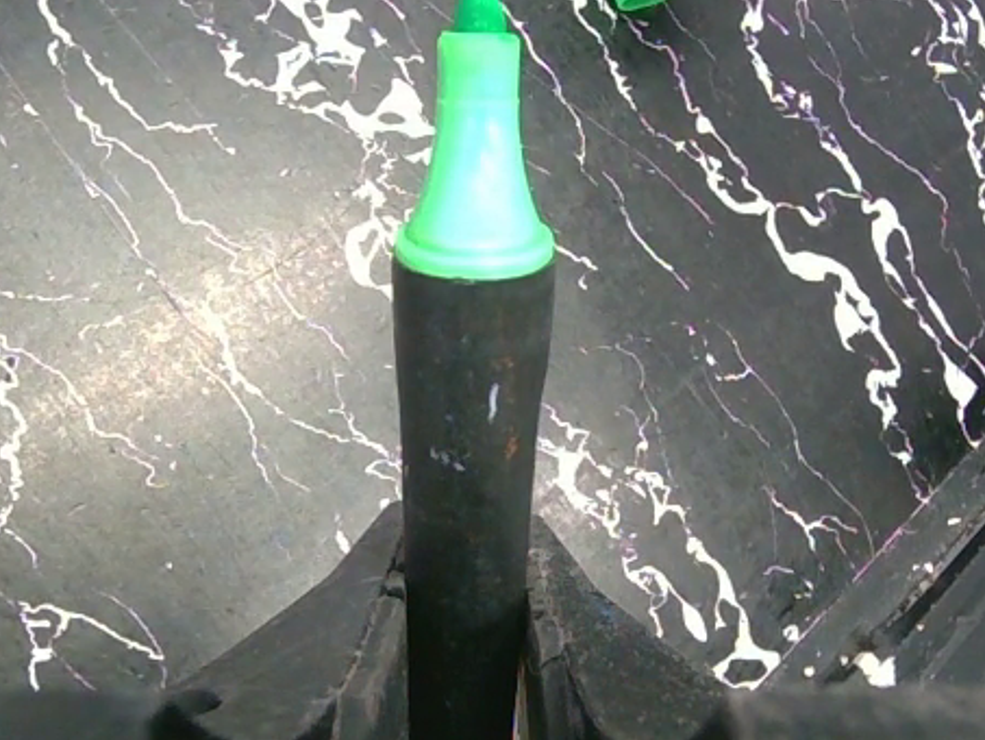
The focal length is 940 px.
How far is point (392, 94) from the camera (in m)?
0.321
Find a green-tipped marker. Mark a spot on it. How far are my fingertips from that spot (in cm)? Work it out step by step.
Where the fingertips would meet: pixel (465, 526), depth ≈ 14.9 cm
Green-tipped marker: pixel (475, 242), depth ≈ 8.5 cm
Forward = object depth - fingertip depth = 8.5 - 14.9 = -6.4 cm
Right of the fingertips ≈ 0.2 cm
Down from the fingertips ≈ -3.3 cm
Total distance = √(forward² + right² + down²) = √((-6.4)² + 0.2² + (-3.3)²) = 7.2 cm
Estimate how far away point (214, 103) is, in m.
0.299
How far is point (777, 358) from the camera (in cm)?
36.4
